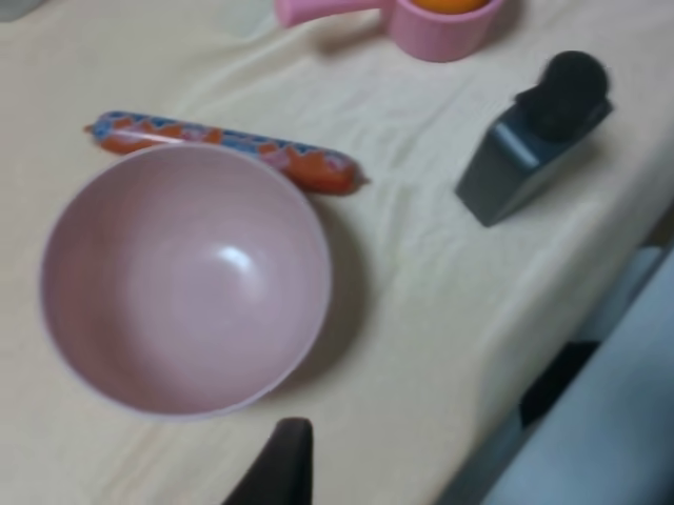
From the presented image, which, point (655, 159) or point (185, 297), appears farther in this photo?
point (655, 159)

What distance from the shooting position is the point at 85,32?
452mm

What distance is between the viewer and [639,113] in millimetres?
444

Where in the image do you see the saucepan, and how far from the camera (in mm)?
(437, 36), 418 mm

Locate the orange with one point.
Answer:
(453,5)

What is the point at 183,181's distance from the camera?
0.373 metres

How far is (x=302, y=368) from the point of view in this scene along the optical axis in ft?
1.277

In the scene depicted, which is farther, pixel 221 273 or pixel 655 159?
pixel 655 159

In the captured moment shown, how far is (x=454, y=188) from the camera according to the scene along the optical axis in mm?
425

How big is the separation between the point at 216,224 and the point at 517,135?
18.4cm

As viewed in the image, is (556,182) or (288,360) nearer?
(288,360)

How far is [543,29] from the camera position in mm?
458

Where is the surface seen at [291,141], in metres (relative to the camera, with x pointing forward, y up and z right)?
(0.408, 0.074, -0.033)

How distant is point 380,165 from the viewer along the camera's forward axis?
0.428 m

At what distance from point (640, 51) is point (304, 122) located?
0.244m

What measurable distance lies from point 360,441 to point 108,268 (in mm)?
179

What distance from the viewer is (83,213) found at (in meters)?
0.350

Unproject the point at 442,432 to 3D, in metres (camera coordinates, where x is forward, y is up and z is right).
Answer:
(0.383, -0.105, 0.059)

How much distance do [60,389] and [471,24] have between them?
1.112ft
